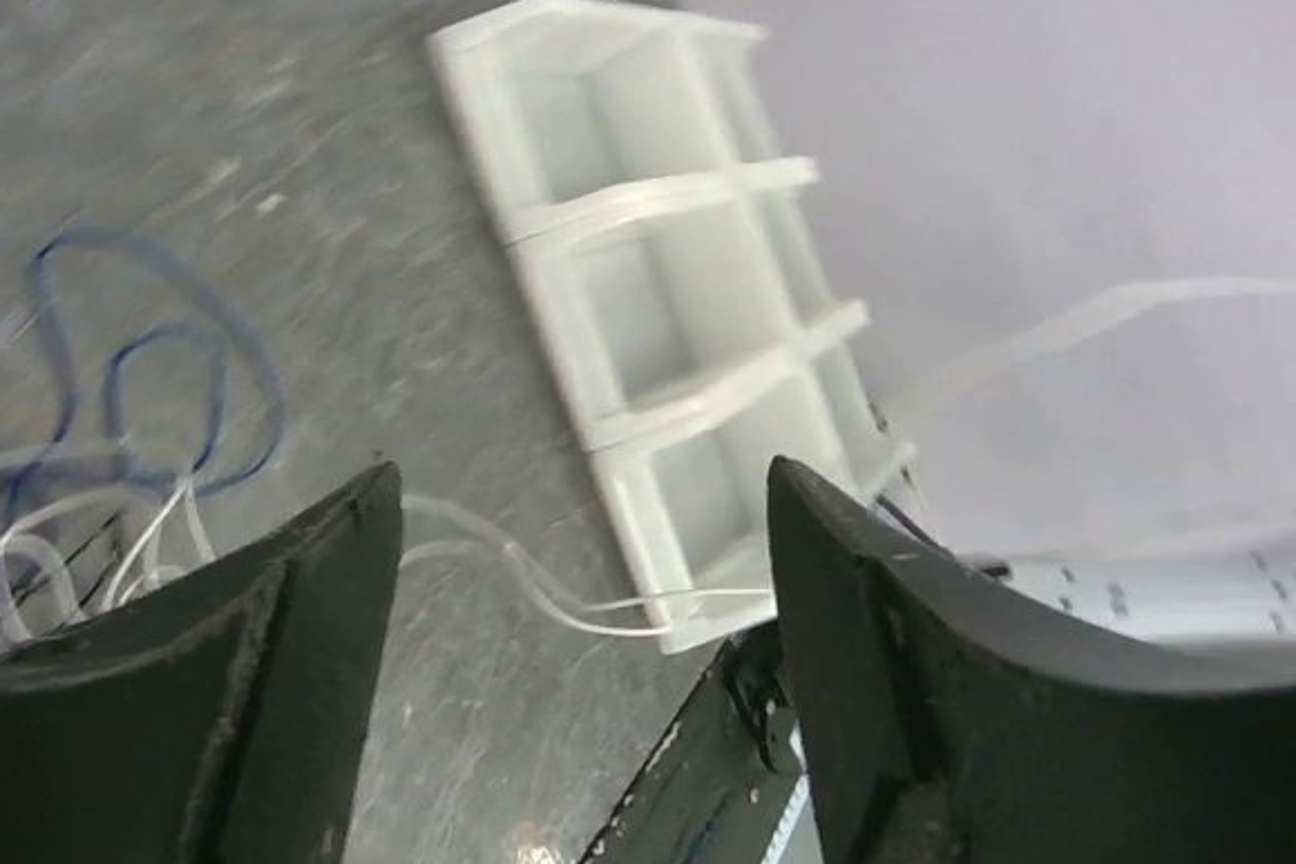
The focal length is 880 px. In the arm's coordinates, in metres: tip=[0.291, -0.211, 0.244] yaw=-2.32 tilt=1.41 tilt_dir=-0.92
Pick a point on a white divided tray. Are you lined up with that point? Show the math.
White divided tray: at (622, 219)
Going straight down, the gripper lands at: (86, 641)
Error right in the picture ≈ 0.191 m
Error up in the picture ≈ 0.234 m
Picture right, in the arm's axes = (cos(yaw), sin(yaw)) = (cos(-2.32), sin(-2.32)) = (-0.681, -0.732)
Picture up, in the arm's axes = (-sin(yaw), cos(yaw)) = (0.732, -0.681)
Move = error right * picture right + error up * picture up = 0.191 * (-0.681, -0.732) + 0.234 * (0.732, -0.681) = (0.041, -0.299) m
Target = tip + move = (0.291, -0.211) + (0.041, -0.299) = (0.332, -0.510) m
Length of the move = sqrt(0.041^2 + (-0.299)^2) = 0.302 m
Lined up (within 0.02 m)? 0.302 >= 0.02, so no
